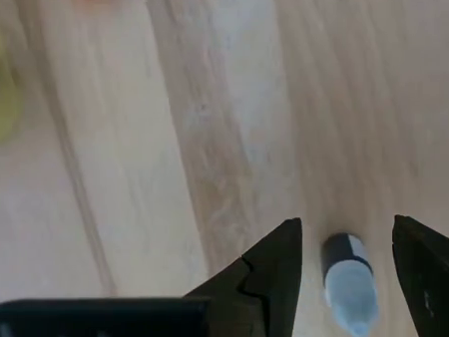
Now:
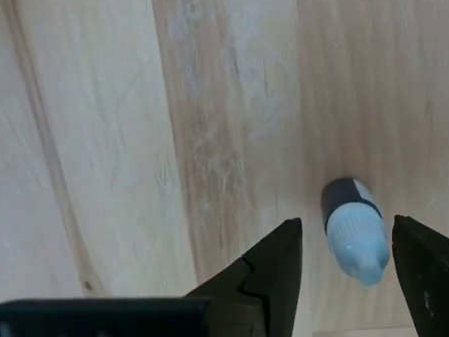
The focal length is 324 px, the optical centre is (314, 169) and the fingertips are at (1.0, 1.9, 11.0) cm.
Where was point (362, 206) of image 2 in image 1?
[355, 264]
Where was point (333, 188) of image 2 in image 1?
[331, 245]
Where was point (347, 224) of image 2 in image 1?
[341, 281]
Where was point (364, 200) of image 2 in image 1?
[357, 258]
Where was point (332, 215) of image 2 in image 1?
[329, 271]
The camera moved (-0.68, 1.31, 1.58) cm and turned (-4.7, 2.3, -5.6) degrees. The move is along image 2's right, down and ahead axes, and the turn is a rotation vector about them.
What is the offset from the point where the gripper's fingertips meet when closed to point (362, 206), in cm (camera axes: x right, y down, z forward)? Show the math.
In image 1: (355, 264)
Lens distortion: small
With the camera's turn undone = (355, 264) rotated by (4.7, -2.3, 5.6) degrees = (333, 238)
Parallax in y = 238 − 206 = 32 px
Pixels from centre = 238 − 169 = 69 px
Depth = (focal length × move down − pixels from centre × move ahead) / parallax = (324 × 1.31 − 69 × 1.58) / 32 = (424.44 − 109.02) / 32 = 315.42 / 32 = 9.9 cm
Right of the camera = (x − centre x) × depth / focal length = (362 − 314) × 9.9 / 324 = 1.5 cm
Down from the camera = (y − centre y) × depth / focal length = (206 − 169) × 9.9 / 324 = 1.1 cm
Offset = (right, down, depth) − fingertips = (1.5, 1.1, 9.9) − (1.0, 1.9, 11.0) = (0.5, -0.8, -1.1) cm
Would the fingertips close on that exact spot? maybe
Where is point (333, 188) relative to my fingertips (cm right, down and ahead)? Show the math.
In image 1: (331, 245)
Lens distortion: small
With the camera's turn undone = (331, 245) rotated by (4.7, -2.3, 5.6) degrees = (312, 218)
Parallax in y = 218 − 188 = 30 px
Pixels from centre = 218 − 169 = 49 px
Depth = (focal length × move down − pixels from centre × move ahead) / parallax = (324 × 1.31 − 49 × 1.58) / 30 = (424.44 − 77.42) / 30 = 347.02 / 30 = 11.6 cm
Right of the camera = (x − centre x) × depth / focal length = (333 − 314) × 11.6 / 324 = 0.7 cm
Down from the camera = (y − centre y) × depth / focal length = (188 − 169) × 11.6 / 324 = 0.7 cm
Offset = (right, down, depth) − fingertips = (0.7, 0.7, 11.6) − (1.0, 1.9, 11.0) = (-0.3, -1.2, 0.6) cm
Would the fingertips close on that exact spot? maybe
